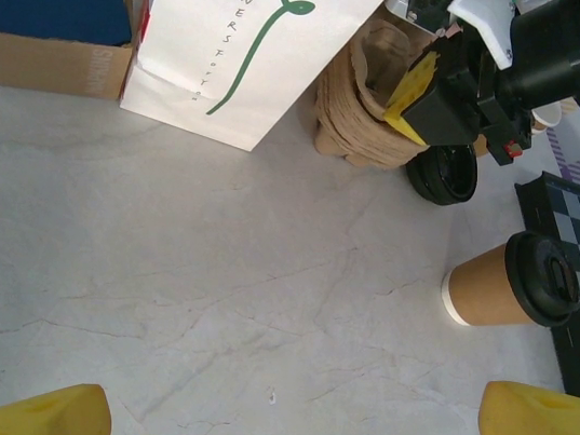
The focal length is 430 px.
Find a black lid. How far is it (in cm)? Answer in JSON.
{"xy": [541, 275], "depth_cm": 35.9}
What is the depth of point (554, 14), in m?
0.234
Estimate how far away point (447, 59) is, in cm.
27.2
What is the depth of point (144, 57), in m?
0.275
